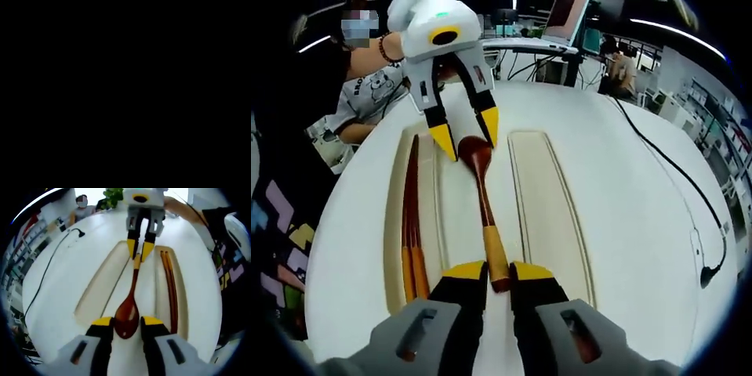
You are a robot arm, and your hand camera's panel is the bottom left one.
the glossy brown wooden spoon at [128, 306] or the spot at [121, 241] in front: the glossy brown wooden spoon at [128, 306]
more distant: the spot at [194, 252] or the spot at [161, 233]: the spot at [161, 233]
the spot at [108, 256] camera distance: 0.20 m
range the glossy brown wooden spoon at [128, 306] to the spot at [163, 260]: 0.13 m
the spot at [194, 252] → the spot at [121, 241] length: 0.26 m
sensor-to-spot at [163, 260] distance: 0.18 m
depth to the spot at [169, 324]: 0.11 m
